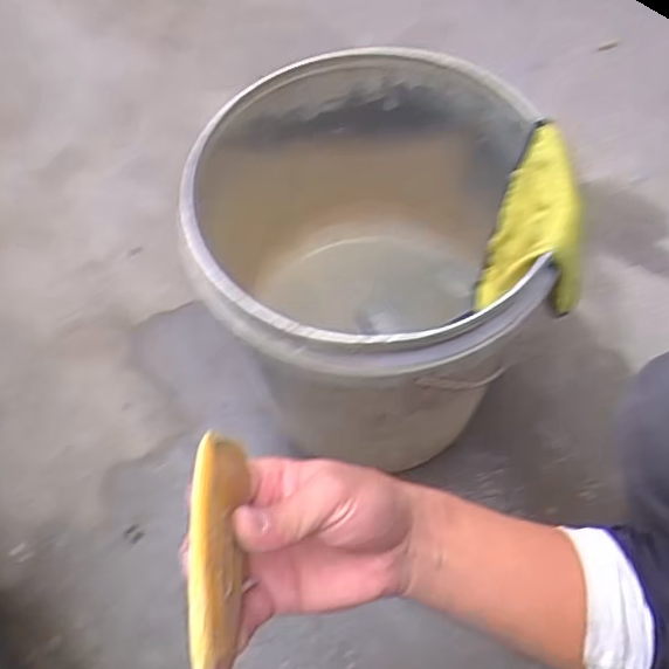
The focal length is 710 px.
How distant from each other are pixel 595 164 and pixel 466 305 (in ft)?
1.186

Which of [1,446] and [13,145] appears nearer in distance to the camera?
[1,446]

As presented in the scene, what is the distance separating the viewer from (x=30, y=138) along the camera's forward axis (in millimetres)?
1036

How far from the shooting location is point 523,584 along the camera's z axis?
382 millimetres

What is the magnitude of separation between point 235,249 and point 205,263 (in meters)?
0.257

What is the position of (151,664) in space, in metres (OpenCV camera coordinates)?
(-0.197, 0.355, 0.759)

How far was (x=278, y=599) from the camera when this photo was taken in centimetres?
35.9

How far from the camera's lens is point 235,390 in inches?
33.85

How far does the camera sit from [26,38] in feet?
3.525

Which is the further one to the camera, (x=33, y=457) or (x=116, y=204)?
(x=116, y=204)

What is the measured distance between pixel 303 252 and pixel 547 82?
0.524m

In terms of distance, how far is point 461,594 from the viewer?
37.6cm

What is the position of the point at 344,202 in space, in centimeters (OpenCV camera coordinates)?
(1.1, -14.7, 79.1)

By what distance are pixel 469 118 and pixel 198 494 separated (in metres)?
0.492

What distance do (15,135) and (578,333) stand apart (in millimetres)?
841

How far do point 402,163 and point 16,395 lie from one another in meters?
0.568

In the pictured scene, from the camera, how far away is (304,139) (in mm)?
698

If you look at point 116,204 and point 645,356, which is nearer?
point 645,356

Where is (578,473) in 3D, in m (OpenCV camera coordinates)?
(0.283, 0.161, 0.820)

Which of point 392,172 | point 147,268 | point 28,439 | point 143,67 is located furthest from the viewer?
point 143,67

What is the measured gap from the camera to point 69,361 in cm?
88.4

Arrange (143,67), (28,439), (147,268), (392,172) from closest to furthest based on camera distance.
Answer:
(392,172)
(28,439)
(147,268)
(143,67)

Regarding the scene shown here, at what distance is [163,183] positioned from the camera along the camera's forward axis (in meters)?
1.024
